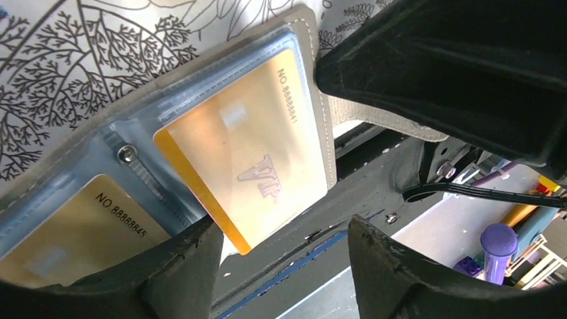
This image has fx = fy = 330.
the gold credit card at (x=240, y=146) sideways distance from gripper:
Left by 0.6 inches
